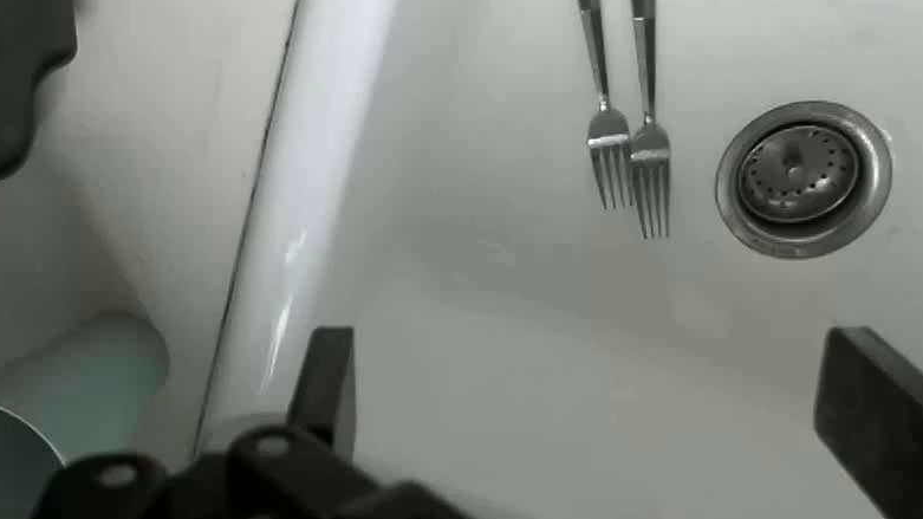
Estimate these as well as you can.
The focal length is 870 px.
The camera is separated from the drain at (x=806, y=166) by 24 in.
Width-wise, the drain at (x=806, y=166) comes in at 4 in.
